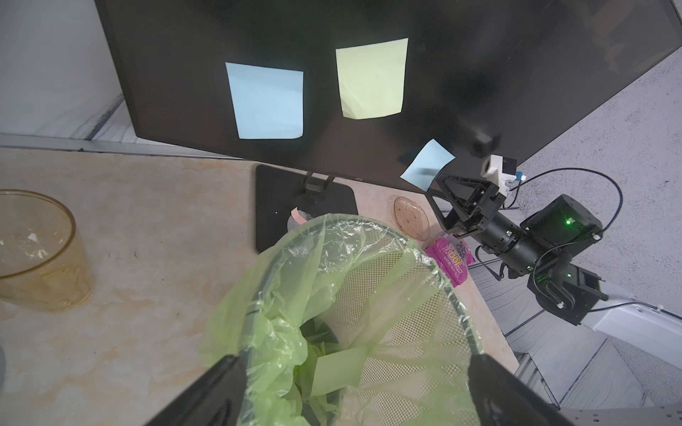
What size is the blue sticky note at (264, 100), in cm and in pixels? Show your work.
Real span ~ 8.1 cm
Edge pixels: (264, 67), (264, 139)
Span in the image = 139 - 67 = 72 px
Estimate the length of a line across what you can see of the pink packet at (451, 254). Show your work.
Real span ~ 12.6 cm
Edge pixels: (438, 238), (467, 274)
Span in the image = sqrt((467 - 438)**2 + (274 - 238)**2) = 46 px
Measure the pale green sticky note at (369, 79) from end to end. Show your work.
Real span ~ 7.4 cm
Edge pixels: (338, 83), (404, 76)
Span in the image = sqrt((404 - 338)**2 + (83 - 76)**2) = 66 px
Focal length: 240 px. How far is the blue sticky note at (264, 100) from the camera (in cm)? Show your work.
Depth = focal length * real span / span in the image = 240 * 8.1 / 72 = 27.0 cm
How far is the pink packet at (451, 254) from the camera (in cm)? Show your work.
Depth = focal length * real span / span in the image = 240 * 12.6 / 46 = 65.7 cm
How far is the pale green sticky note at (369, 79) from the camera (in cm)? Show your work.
Depth = focal length * real span / span in the image = 240 * 7.4 / 66 = 26.9 cm
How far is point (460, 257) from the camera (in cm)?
69.3
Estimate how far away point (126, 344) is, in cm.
29.9
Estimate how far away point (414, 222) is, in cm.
72.6
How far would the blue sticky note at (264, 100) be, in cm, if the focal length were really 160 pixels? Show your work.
Depth = focal length * real span / span in the image = 160 * 8.1 / 72 = 18.0 cm
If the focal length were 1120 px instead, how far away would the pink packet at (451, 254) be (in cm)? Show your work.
Depth = focal length * real span / span in the image = 1120 * 12.6 / 46 = 306.8 cm
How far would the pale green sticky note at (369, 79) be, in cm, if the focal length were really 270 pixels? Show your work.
Depth = focal length * real span / span in the image = 270 * 7.4 / 66 = 30.3 cm
